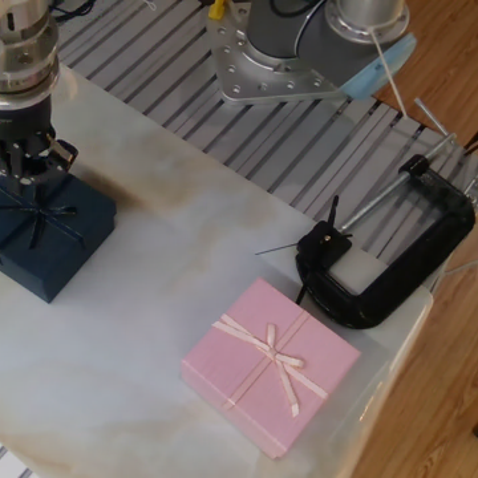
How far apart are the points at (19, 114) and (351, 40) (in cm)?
52.6
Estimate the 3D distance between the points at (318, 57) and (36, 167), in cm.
50.9
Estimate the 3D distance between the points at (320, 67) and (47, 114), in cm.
52.5
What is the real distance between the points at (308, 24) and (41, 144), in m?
0.521
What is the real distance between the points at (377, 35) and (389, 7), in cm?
4.6
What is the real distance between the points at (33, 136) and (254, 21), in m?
0.555
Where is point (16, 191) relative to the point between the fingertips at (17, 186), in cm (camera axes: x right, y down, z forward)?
0.1, 0.7, -1.3
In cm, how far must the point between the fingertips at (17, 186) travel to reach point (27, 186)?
2.3
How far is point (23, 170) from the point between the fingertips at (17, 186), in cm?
5.7
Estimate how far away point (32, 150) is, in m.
0.574
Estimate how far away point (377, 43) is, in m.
0.828
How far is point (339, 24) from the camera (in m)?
0.836
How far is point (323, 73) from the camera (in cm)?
92.1
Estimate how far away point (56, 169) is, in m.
0.581
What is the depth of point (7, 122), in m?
0.515
